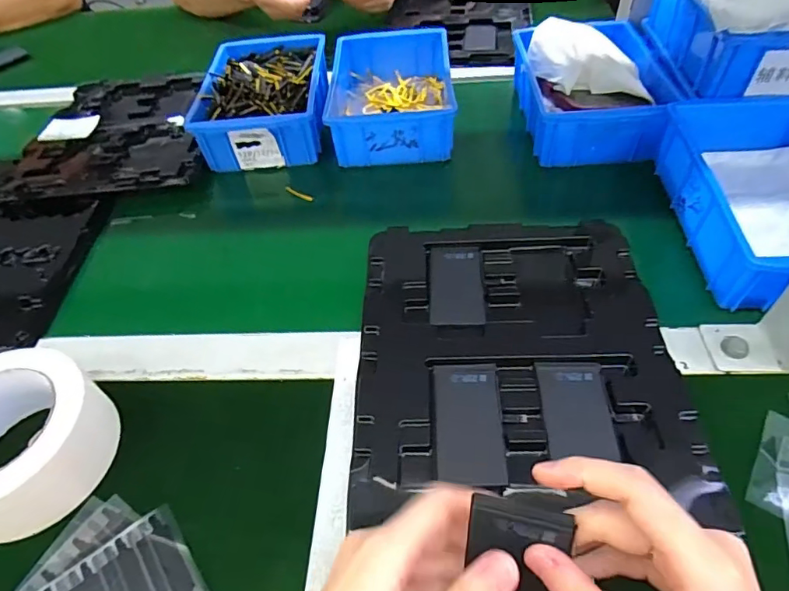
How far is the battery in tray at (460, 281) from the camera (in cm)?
41.9
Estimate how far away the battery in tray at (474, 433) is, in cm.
33.6
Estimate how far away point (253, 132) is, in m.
0.577
